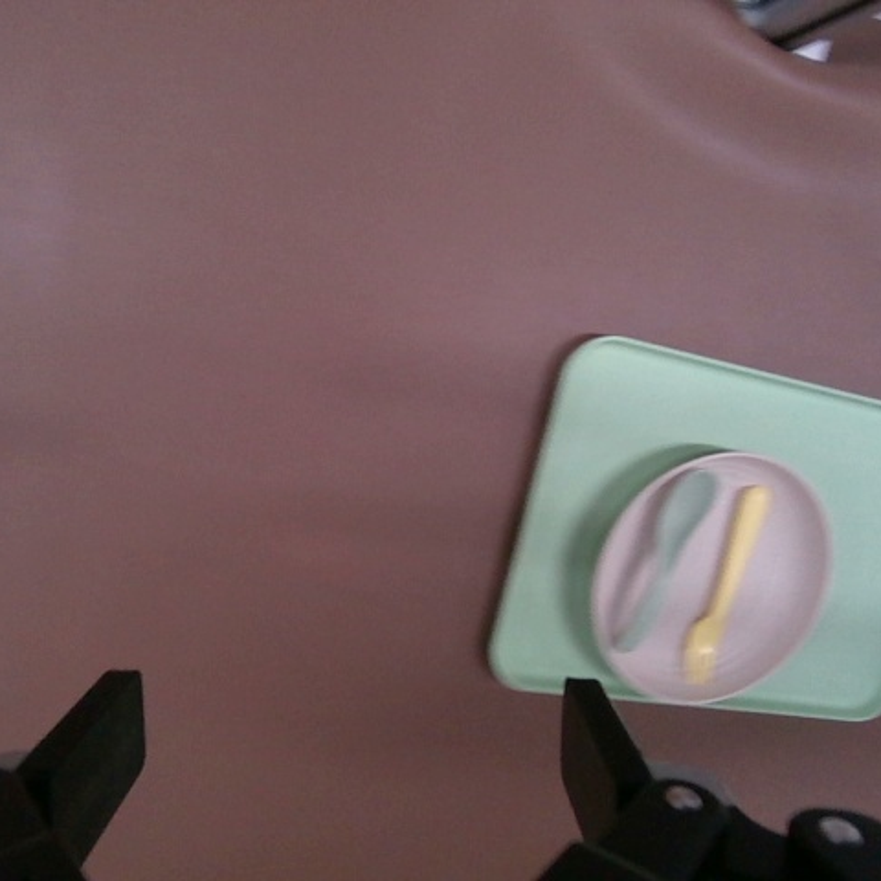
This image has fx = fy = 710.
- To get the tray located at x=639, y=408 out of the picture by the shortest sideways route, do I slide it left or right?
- Right
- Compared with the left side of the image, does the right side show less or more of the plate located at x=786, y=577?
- More
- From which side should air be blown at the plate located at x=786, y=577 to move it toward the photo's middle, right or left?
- Right
